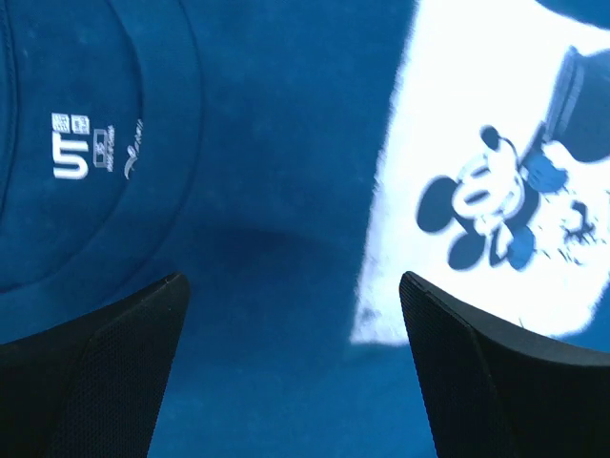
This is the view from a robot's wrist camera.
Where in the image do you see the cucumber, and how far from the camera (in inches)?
I can't spot any cucumber.
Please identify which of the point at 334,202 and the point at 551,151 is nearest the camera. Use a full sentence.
Out of the point at 334,202 and the point at 551,151, closest to the camera is the point at 334,202.
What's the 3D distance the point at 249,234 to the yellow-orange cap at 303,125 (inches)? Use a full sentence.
I can't see the yellow-orange cap here.
